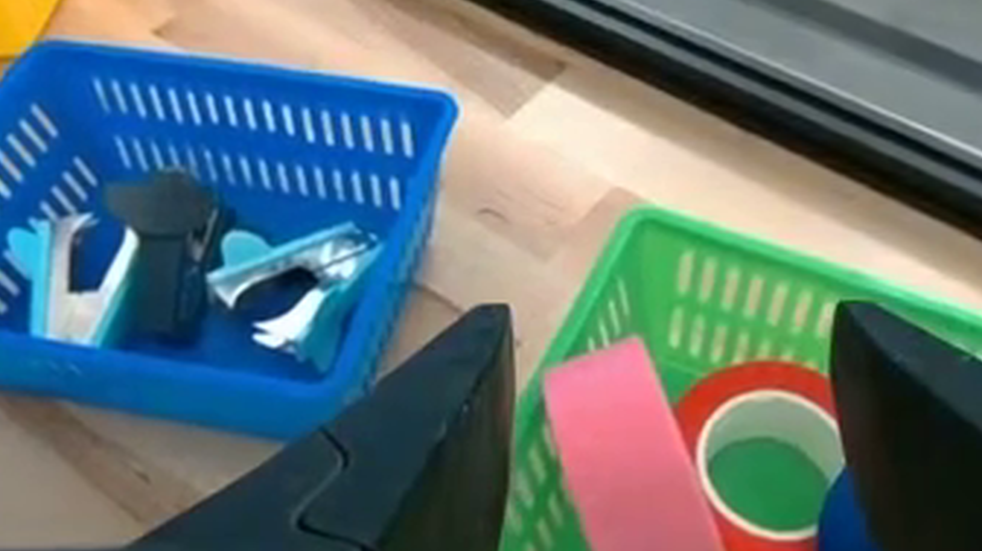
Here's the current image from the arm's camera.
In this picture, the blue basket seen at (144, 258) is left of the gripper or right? Going by the photo, left.
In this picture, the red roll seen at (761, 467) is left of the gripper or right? Going by the photo, right.
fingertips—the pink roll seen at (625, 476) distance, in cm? About 9.0 cm.
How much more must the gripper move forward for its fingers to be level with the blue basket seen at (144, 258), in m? 0.174 m.
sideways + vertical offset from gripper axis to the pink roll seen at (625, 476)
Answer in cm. Shift 0.6 cm left and 6.4 cm down.
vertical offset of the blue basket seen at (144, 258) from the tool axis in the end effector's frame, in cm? Shift 6.7 cm down.
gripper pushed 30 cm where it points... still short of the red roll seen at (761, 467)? nope
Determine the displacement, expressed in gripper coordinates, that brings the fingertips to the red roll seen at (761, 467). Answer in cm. Move the gripper 3.4 cm right, 11.1 cm down and 12.9 cm forward.
